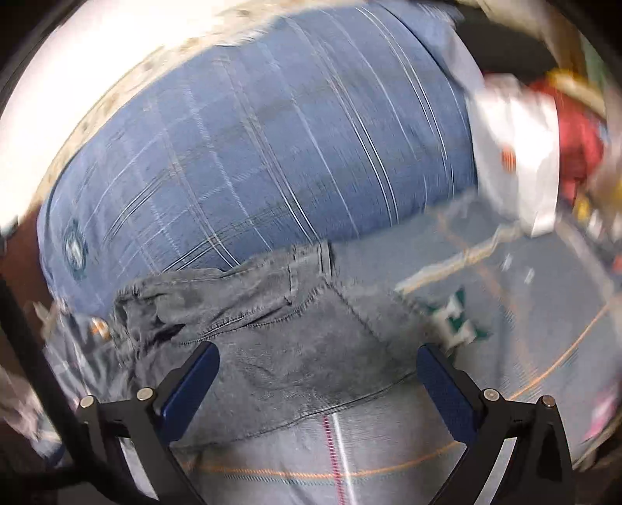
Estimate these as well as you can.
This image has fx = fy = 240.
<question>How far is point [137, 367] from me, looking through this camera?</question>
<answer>About 35.2 cm.</answer>
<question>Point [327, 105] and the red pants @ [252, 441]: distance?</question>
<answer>I can't see the red pants here.</answer>
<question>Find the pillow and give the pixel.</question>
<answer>[253, 155]</answer>
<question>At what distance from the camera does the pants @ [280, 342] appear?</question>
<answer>About 31.4 cm.</answer>
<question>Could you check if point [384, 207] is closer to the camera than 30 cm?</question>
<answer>No.</answer>
